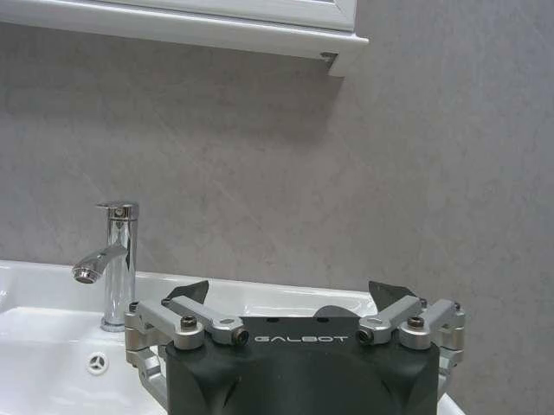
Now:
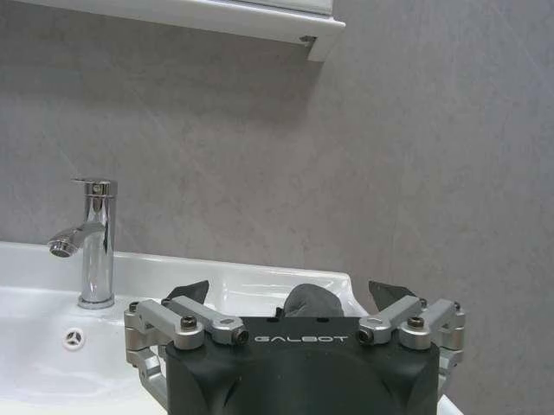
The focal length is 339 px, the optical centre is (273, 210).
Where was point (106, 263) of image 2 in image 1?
[127, 284]
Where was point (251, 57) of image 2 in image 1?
[271, 74]
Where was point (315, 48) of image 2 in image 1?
[336, 64]
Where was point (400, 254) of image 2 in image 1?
[426, 272]
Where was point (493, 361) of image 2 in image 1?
[529, 386]
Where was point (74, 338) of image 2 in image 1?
[97, 362]
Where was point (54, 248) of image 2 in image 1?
[78, 275]
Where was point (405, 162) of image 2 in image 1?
[430, 178]
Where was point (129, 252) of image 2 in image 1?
[150, 273]
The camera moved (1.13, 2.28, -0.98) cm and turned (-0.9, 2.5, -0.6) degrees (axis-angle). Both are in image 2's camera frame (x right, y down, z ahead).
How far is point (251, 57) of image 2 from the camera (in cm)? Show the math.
In image 1: (271, 74)
Lens distortion: small
Corrected for the turn = (271, 74) rotated by (0.9, -2.5, 0.6) degrees = (258, 68)
Shift in y = 68 - 57 = 11 px
Pixels from centre = 68 - 210 = -142 px
Depth = (focal length × move down - pixels from centre × move ahead) / shift = (339 × 2.28 - (-142) × (-0.98)) / 11 = (772.92 - 139.16) / 11 = 633.76 / 11 = 57.6 cm
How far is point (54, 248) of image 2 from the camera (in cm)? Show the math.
In image 1: (78, 275)
Lens distortion: small
Corrected for the turn = (78, 275) rotated by (0.9, -2.5, 0.6) degrees = (58, 269)
Shift in y = 269 - 248 = 21 px
Pixels from centre = 269 - 210 = 59 px
Depth = (focal length × move down - pixels from centre × move ahead) / shift = (339 × 2.28 - 59 × (-0.98)) / 21 = (772.92 - (-57.82)) / 21 = 830.74 / 21 = 39.6 cm
